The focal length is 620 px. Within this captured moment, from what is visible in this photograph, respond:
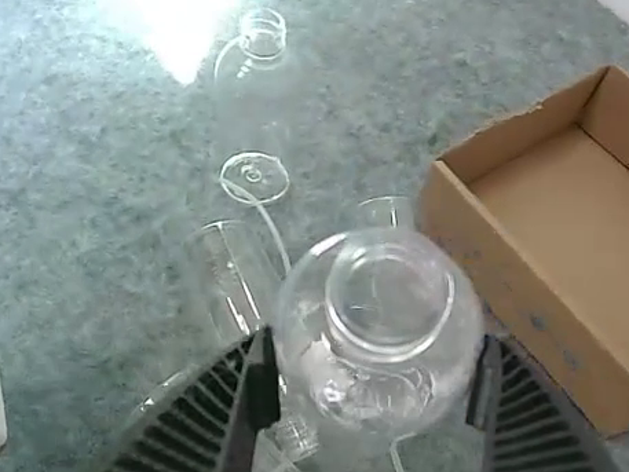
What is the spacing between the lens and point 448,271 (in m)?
0.13

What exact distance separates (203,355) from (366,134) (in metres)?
0.18

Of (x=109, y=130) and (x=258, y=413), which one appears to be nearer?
(x=258, y=413)

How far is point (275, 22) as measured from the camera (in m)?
0.44

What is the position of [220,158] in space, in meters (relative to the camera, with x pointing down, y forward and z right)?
(-0.046, 0.372, -0.055)

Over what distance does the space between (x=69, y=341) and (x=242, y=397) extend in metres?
0.22

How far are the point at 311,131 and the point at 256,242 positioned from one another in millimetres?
90

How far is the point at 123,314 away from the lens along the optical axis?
315 mm

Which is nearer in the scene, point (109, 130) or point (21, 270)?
point (21, 270)

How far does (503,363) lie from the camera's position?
11.7cm

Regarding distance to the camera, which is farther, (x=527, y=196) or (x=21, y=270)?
(x=527, y=196)

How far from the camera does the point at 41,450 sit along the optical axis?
0.28 meters

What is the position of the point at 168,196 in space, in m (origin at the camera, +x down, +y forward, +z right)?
(-0.022, 0.355, -0.082)

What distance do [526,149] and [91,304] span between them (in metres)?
0.28

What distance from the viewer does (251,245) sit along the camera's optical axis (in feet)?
1.12

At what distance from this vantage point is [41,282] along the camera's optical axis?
320 millimetres

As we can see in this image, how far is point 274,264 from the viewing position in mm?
338
